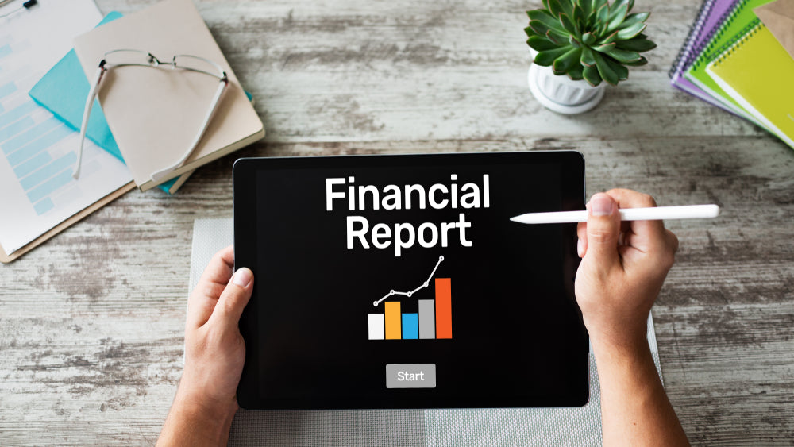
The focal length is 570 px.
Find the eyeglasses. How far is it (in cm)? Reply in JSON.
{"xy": [156, 63], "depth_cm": 59.0}
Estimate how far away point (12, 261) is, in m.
0.597
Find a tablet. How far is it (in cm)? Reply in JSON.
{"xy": [410, 282], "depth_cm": 49.7}
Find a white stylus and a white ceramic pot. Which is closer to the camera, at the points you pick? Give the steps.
White stylus: pixel (624, 214), depth ≈ 46.0 cm
White ceramic pot: pixel (563, 91), depth ≈ 58.7 cm
Compare the depths: 46.0 < 58.7
Answer: white stylus
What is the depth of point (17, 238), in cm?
59.5
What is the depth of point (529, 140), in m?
0.612
